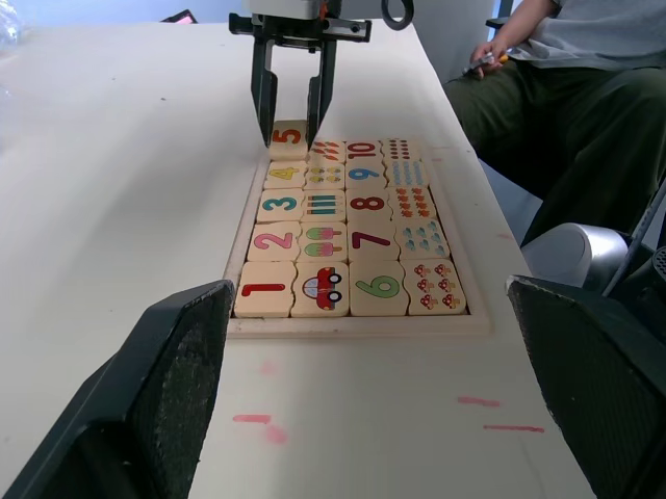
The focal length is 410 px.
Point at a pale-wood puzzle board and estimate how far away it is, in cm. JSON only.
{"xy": [348, 250], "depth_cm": 23.1}
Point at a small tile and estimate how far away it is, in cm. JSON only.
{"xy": [319, 288], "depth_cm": 20.9}
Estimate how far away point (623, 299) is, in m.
0.334
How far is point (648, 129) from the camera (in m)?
0.718
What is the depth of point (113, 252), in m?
0.242
